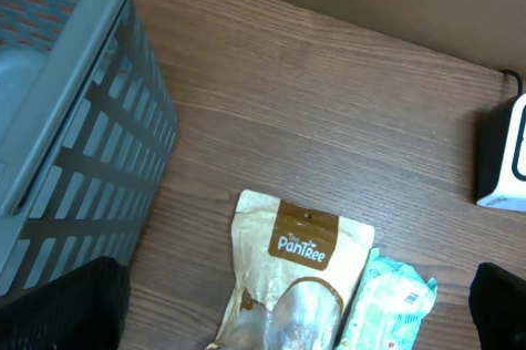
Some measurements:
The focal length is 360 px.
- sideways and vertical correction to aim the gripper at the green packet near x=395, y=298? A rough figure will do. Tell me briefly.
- About 10 cm to the right and 23 cm down.
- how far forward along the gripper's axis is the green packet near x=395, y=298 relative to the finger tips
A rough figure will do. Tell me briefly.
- Close to 20 cm.
